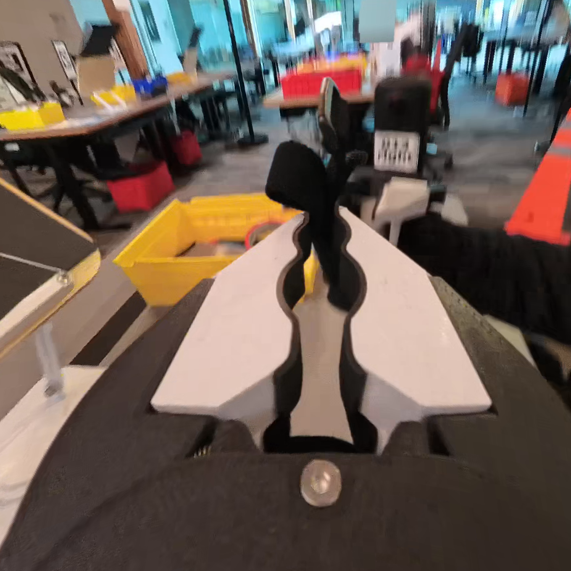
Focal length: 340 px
**Question:** Depth estimate for the spot at pixel x=31, y=172, please. Report lengths in cm.
**Answer:** Roughly 413.3 cm.

**Question:** Of the two, the spot at pixel x=509, y=122 and the spot at pixel x=415, y=365, which one is farther back?
**Answer:** That's the spot at pixel x=509, y=122.

**Question:** Give me the depth of the spot at pixel x=200, y=69. Report lengths in cm.
**Answer:** That's 436.2 cm.

**Question:** Q: distance between the spot at pixel x=31, y=172 and the spot at pixel x=200, y=69, in cm?
**Answer:** approx 236.3 cm

